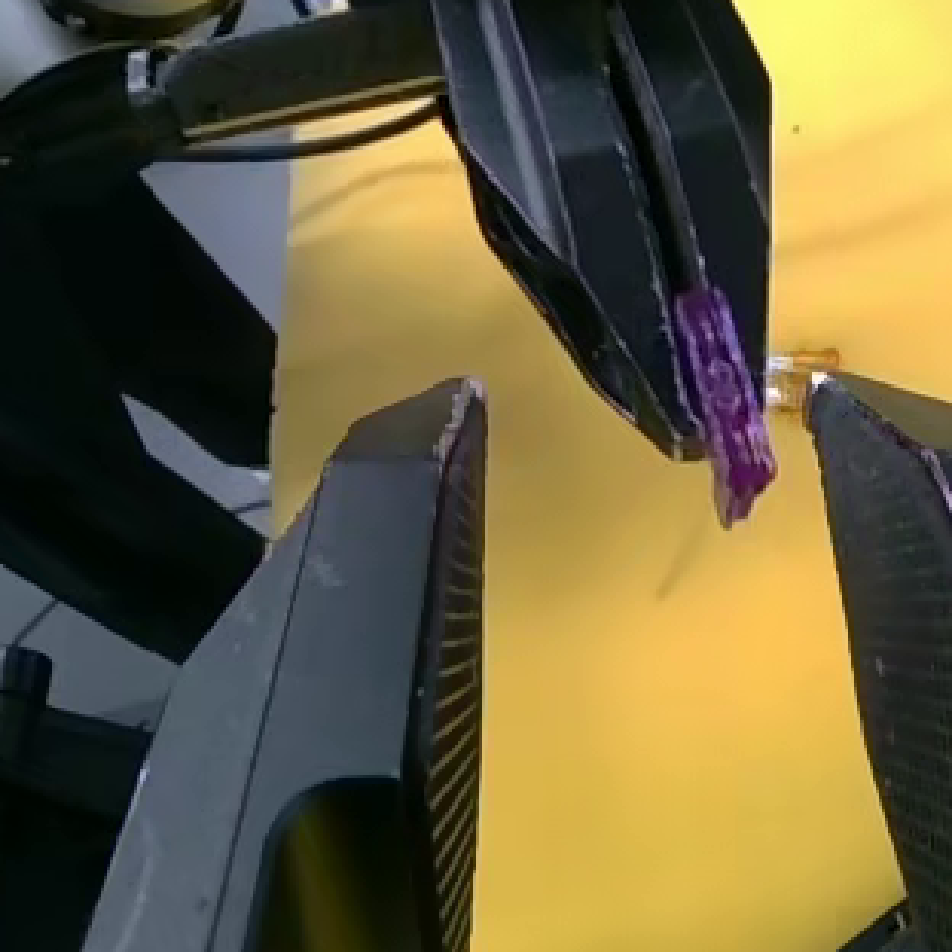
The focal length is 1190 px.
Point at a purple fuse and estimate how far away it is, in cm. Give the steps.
Location: (724, 404)
Edge pixels: (696, 280), (754, 501)
Size in the image = √((754 − 696)² + (501 − 280)²) = 228 px
Physical size ≈ 2.1 cm
Depth = focal length × physical size ÷ size in the image = 1190 × 2.1 ÷ 228 = 11.0 cm
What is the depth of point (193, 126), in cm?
16.3
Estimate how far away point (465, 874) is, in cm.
7.2
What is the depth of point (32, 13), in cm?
30.3
